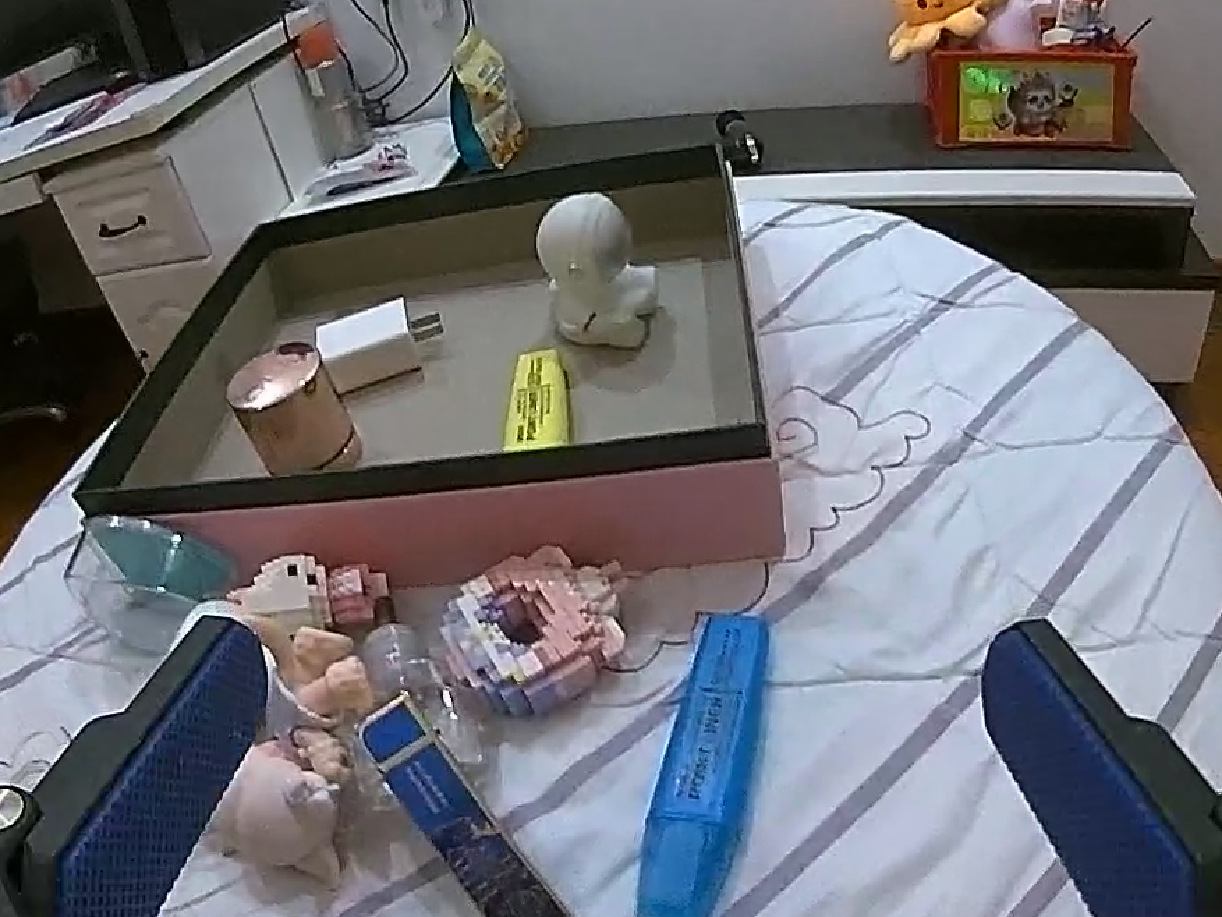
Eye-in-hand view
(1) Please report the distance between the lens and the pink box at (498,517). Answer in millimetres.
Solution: 288
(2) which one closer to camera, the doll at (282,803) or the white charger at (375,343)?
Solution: doll
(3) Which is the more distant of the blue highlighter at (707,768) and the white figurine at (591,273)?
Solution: white figurine
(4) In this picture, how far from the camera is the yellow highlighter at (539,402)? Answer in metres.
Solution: 0.360
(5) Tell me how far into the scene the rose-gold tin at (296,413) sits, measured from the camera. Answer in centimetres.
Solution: 34.0
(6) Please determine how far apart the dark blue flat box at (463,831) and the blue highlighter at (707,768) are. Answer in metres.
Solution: 0.069
